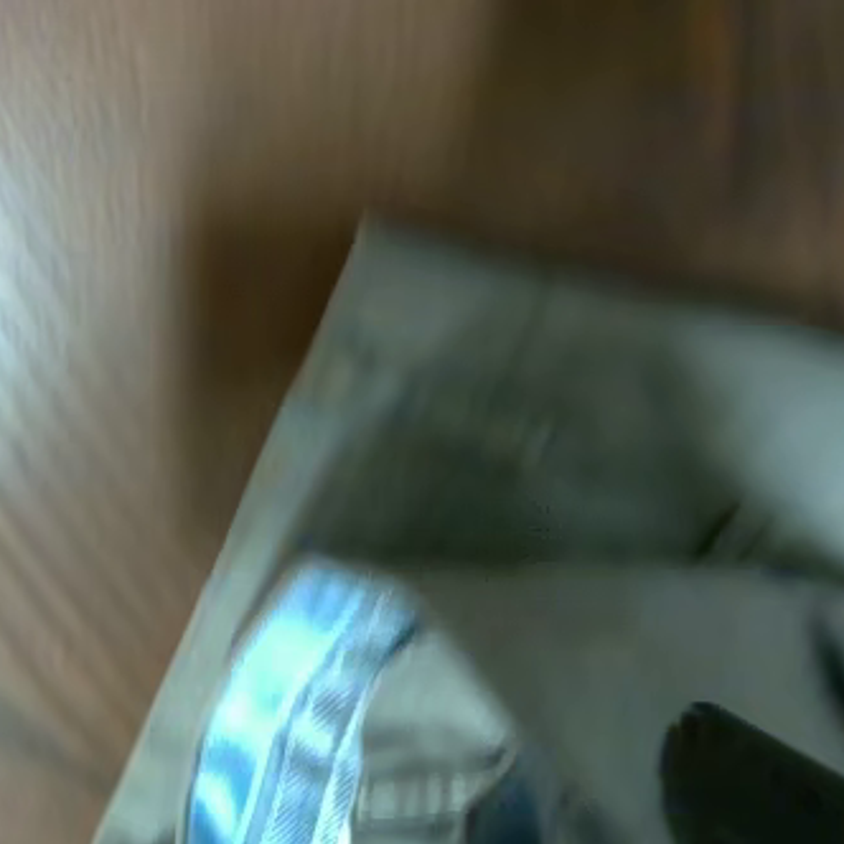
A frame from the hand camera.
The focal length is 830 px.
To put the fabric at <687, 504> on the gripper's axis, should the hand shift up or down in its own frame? down
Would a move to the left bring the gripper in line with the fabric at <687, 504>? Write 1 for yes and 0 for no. 0
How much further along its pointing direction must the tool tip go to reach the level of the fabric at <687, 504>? 10.3 cm
